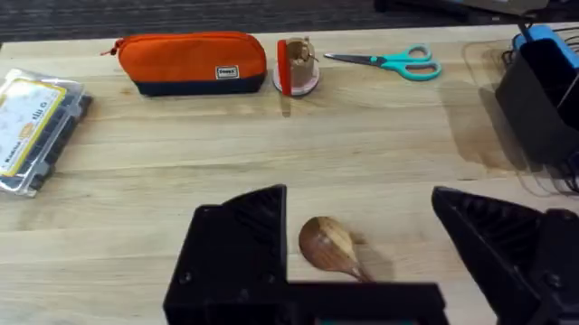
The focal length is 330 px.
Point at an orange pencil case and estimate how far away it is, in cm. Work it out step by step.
Pixel: (192, 61)
Endpoints: (121, 66), (266, 61)
Size in pixels = √((266 - 121)² + (66 - 61)²) = 145 px
Real size ≈ 23.2 cm
Distance from the camera = focal length · real size / size in pixels = 330 · 23.2 / 145 = 52.8 cm
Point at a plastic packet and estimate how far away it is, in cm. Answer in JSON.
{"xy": [32, 127], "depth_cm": 50.2}
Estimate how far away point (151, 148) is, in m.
0.532
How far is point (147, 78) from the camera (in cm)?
53.5
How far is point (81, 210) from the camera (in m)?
0.491
